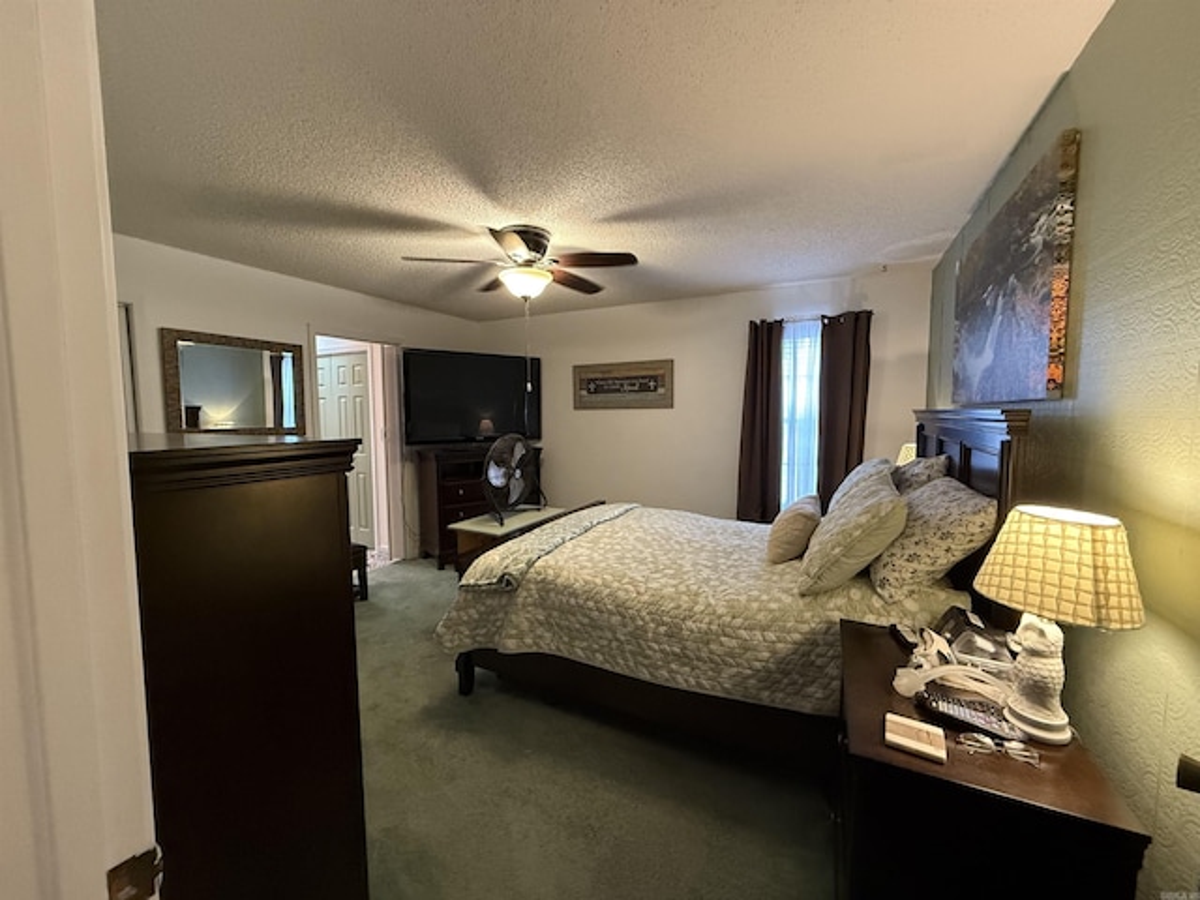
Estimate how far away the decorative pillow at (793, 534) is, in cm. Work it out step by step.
Endpoints: (809, 495), (775, 564)
Real span ≈ 34.7 cm
Apparent span = √((809 − 775)² + (564 − 495)²) = 77 px
Focal length ≈ 510 px
Depth = focal length × real span / apparent span = 510 × 34.7 / 77 = 229.8 cm
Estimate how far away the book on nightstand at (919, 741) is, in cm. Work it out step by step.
Endpoints: (883, 728), (947, 748)
Real span ≈ 13.8 cm
Apparent span = √((947 − 883)² + (748 − 728)²) = 67 px
Depth = focal length × real span / apparent span = 510 × 13.8 / 67 = 105.0 cm
